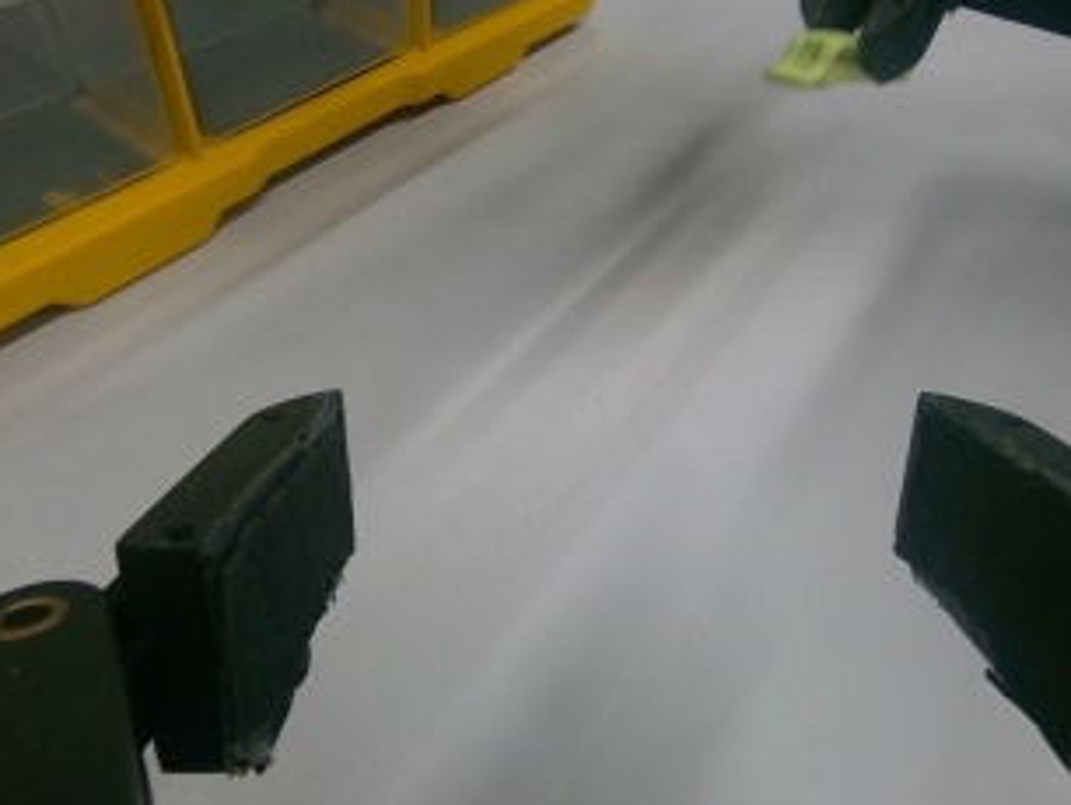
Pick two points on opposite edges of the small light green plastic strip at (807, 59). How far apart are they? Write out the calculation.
Real span ≈ 2.3 cm
Edges: (770, 66), (860, 51)
Span in pixels = √((860 − 770)² + (66 − 51)²) = 91 px
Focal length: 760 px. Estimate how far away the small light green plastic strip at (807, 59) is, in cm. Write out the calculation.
Distance from the camera = focal length × real span ÷ span in pixels = 760 × 2.3 ÷ 91 = 19.2 cm
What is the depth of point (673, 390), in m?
0.256
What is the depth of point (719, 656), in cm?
19.6
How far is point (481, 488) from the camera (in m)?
0.222
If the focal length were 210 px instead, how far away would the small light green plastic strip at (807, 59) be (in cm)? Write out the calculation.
Distance from the camera = focal length × real span ÷ span in pixels = 210 × 2.3 ÷ 91 = 5.3 cm
